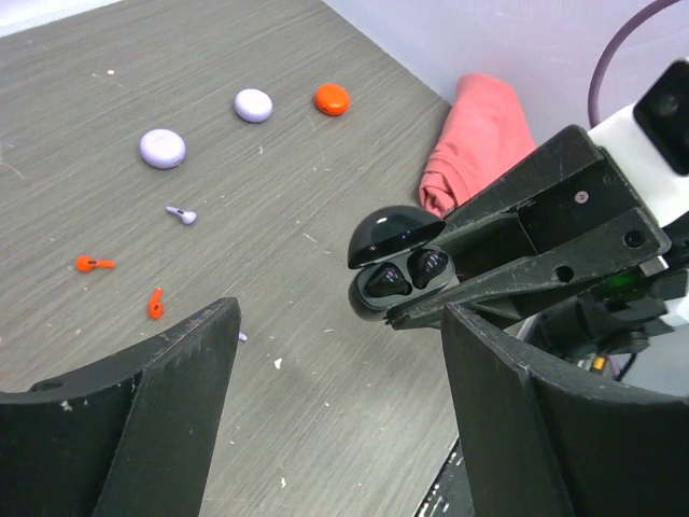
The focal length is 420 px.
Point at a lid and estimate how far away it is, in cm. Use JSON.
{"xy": [391, 231], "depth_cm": 17.0}
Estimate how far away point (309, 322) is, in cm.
45.1
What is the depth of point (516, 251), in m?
0.230
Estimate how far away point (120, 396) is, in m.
0.068
